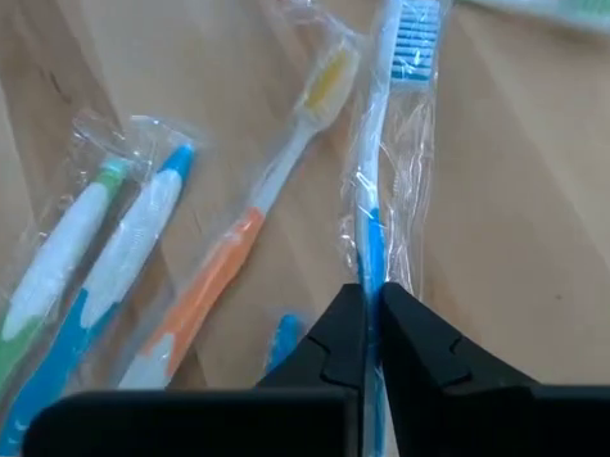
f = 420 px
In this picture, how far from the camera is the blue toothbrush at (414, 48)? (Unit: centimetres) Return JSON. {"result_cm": 10.8}
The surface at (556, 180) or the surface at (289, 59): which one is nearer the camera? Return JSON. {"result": "surface at (556, 180)"}
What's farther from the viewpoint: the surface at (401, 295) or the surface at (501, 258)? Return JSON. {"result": "surface at (501, 258)"}
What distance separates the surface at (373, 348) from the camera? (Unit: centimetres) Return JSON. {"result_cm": 9.0}
